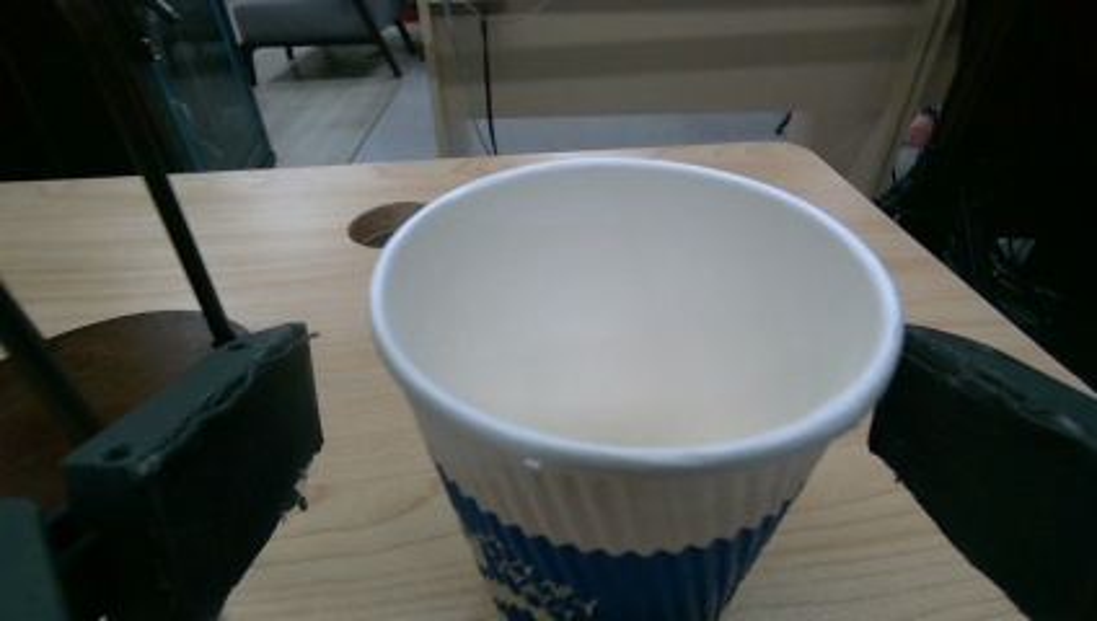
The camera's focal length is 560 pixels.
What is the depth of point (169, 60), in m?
1.347
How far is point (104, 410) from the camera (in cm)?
17.4
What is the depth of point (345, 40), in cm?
284.6
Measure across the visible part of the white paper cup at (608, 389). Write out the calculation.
Physical span: about 5.5 cm
Endpoints: (402, 389), (883, 389)
Span in pixels = 883 - 402 = 481 px
